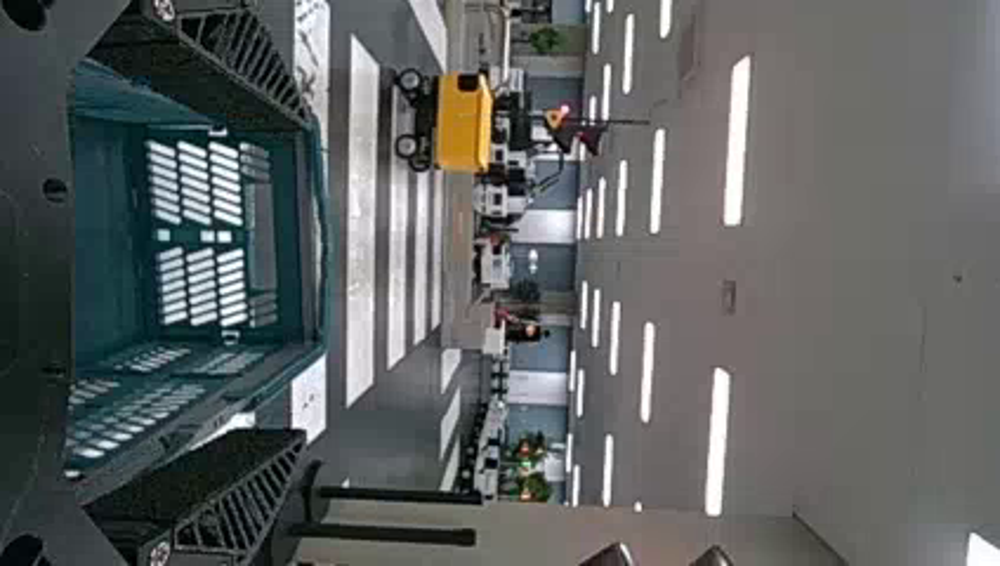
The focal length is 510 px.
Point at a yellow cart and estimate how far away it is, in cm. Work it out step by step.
Position in the image: (463, 121)
Edge pixels: (442, 167), (445, 77)
Size in pixels = √((445 - 442)² + (167 - 77)²) = 90 px
True size ≈ 69.0 cm
Distance from the camera = focal length × true size / size in pixels = 510 × 69.0 / 90 = 391.0 cm
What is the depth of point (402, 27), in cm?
411.3
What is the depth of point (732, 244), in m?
4.000
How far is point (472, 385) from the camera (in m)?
10.699
